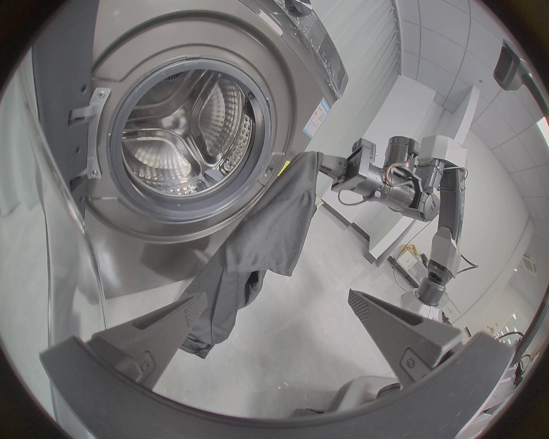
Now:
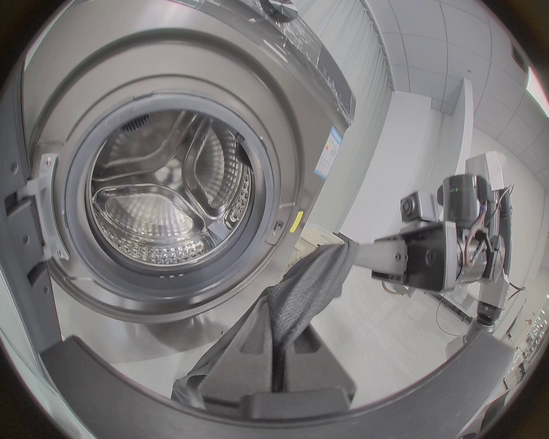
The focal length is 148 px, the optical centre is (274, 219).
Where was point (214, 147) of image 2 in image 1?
[217, 100]
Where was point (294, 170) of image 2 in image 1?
[287, 126]
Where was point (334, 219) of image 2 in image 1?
[318, 185]
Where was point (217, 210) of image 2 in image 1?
[213, 158]
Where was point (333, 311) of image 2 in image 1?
[307, 262]
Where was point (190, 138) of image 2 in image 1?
[196, 92]
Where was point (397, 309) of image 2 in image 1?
[364, 273]
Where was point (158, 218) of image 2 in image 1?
[162, 163]
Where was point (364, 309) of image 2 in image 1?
[335, 266]
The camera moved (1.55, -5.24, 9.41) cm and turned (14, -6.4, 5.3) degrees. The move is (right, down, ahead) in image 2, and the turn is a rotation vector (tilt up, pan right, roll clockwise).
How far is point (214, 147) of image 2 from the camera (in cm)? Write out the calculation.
Match in image 1: (217, 100)
Lens distortion: too large to triangulate
Estimated depth ≈ 43.3 cm
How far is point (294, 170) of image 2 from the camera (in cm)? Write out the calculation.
Match in image 1: (287, 126)
Lens distortion: too large to triangulate
Estimated depth ≈ 27.5 cm
